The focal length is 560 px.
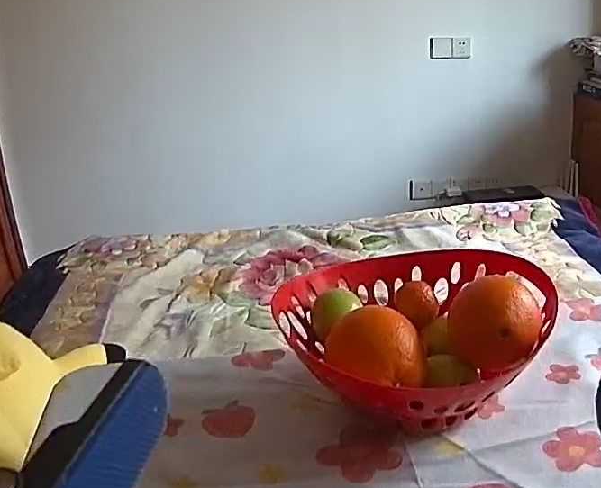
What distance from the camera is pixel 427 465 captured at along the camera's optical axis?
1.332 feet

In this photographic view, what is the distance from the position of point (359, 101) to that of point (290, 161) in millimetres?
368

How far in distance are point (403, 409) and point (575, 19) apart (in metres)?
2.24

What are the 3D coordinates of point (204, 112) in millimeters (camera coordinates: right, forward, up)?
(-391, 2136, 512)

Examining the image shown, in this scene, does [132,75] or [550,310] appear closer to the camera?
[550,310]

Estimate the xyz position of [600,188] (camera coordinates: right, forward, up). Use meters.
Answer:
(1.243, 2.057, 0.223)

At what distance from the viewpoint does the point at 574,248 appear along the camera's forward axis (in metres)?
1.29

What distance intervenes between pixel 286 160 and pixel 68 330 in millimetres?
1355

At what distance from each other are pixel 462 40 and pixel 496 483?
2.02 metres

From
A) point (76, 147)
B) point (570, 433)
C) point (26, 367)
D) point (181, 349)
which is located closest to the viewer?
point (570, 433)

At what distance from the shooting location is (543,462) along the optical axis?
0.39 metres

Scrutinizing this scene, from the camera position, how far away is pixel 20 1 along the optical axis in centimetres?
189.4

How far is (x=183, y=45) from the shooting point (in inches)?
79.70

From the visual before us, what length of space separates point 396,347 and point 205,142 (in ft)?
6.26

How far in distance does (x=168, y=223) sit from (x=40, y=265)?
3.247ft

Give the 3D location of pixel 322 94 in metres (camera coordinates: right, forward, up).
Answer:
(0.078, 2.133, 0.586)

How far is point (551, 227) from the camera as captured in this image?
141.4 cm

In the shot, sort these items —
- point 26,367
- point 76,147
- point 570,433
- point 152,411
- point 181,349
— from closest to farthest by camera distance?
point 152,411 → point 570,433 → point 26,367 → point 181,349 → point 76,147

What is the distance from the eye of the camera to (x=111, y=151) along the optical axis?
217.5 cm

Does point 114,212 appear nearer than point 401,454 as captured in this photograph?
No

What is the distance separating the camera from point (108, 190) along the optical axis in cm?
224.0

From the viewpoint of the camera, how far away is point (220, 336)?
42.80 inches

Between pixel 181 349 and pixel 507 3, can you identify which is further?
pixel 507 3
